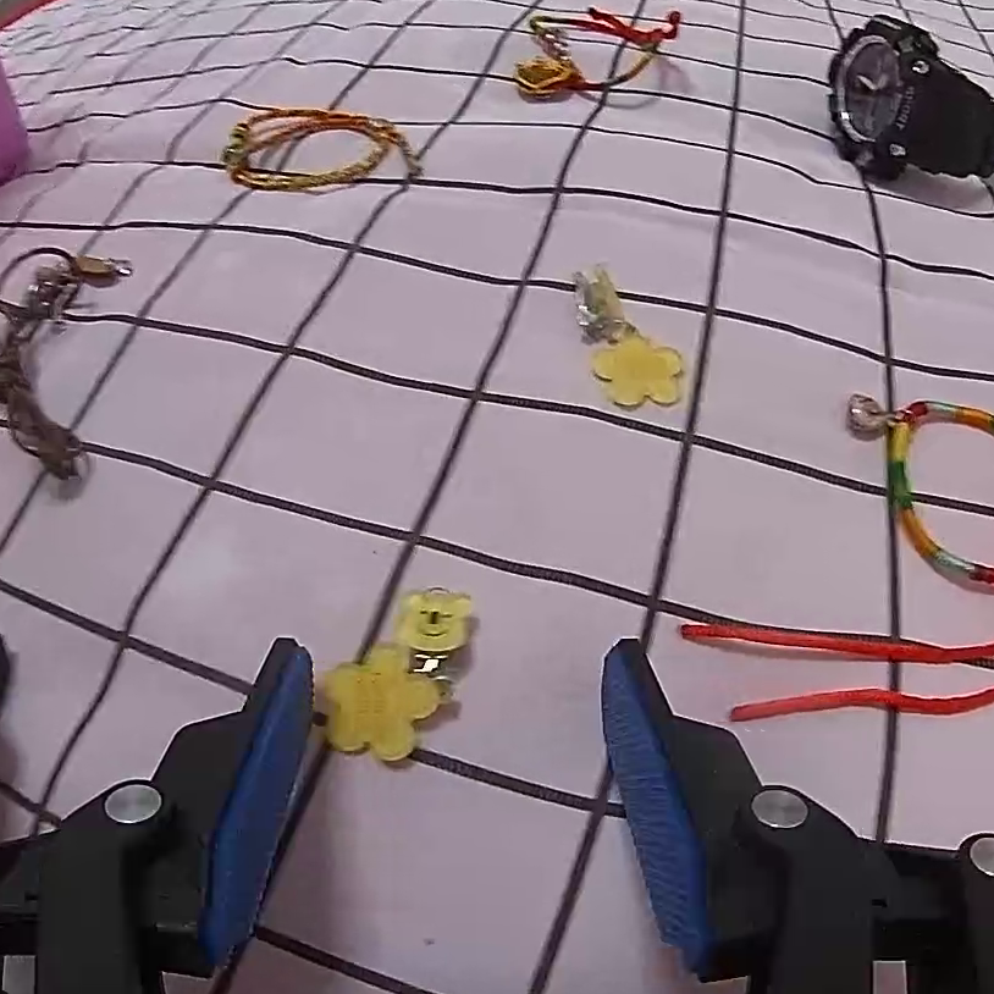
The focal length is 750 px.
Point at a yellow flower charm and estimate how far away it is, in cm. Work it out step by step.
Pixel: (374, 701)
Endpoints: (346, 752), (404, 649)
Size in the image = √((404 − 346)² + (752 − 649)²) = 118 px
Actual size ≈ 2.1 cm
Depth = focal length × actual size ÷ size in the image = 750 × 2.1 ÷ 118 = 13.3 cm
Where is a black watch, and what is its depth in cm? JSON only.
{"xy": [903, 105], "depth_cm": 17.8}
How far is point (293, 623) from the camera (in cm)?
13.6
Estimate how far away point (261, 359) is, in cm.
17.5
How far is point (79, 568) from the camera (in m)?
0.147
